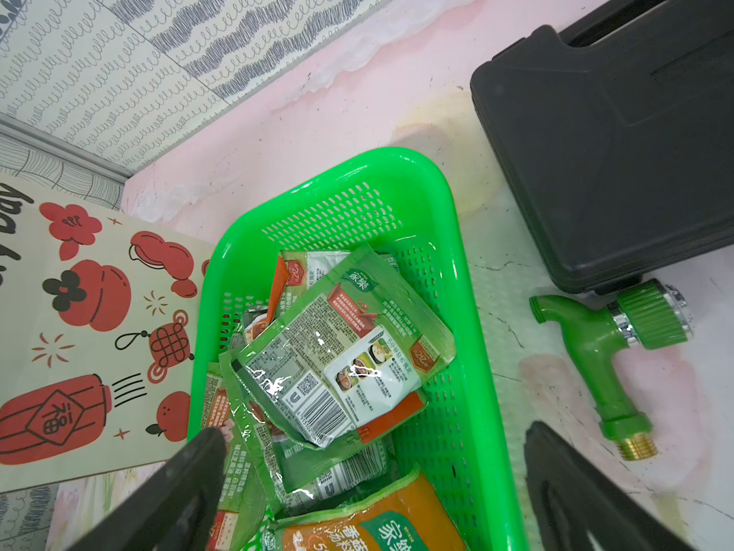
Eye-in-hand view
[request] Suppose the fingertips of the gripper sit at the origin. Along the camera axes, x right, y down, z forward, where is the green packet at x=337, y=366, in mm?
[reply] (-28, 35, 175)
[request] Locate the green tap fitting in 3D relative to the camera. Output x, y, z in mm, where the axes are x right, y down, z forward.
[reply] (170, 34, 196)
